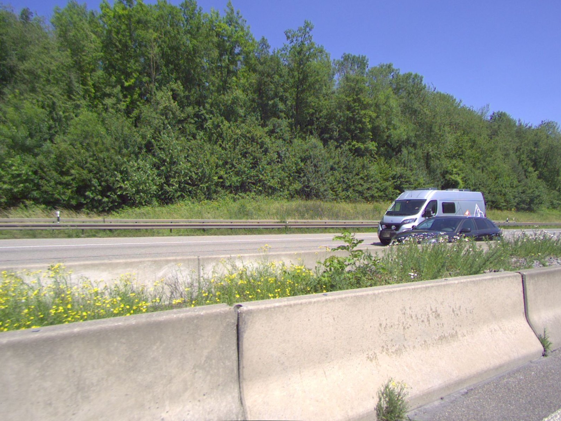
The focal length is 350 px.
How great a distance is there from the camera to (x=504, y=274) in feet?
12.6

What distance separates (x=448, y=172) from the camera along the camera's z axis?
4899cm

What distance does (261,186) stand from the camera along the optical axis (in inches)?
1244

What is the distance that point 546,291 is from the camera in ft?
14.2

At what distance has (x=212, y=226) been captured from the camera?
2148 centimetres

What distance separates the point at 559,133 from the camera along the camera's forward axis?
76.3 m

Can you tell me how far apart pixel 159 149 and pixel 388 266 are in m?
26.9

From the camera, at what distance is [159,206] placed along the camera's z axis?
2439 cm

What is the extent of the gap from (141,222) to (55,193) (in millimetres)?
8098

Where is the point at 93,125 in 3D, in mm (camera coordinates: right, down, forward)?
(-13238, -5811, 23879)

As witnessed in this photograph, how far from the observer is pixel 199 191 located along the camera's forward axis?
28.6 metres

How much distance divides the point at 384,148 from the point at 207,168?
26647 mm

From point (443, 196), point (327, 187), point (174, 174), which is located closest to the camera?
point (443, 196)

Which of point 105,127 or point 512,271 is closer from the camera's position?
point 512,271

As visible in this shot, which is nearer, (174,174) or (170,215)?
(170,215)

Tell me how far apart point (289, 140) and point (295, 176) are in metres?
6.68

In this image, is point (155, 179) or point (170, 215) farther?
point (155, 179)

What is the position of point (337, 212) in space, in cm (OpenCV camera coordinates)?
(502, 20, 3085)

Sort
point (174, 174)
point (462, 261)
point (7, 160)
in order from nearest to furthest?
point (462, 261)
point (7, 160)
point (174, 174)

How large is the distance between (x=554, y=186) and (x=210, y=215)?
284 ft

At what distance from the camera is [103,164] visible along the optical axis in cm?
2431

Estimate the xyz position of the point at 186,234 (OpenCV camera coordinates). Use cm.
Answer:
(-513, 124, 1843)

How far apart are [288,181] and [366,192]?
10.1 meters
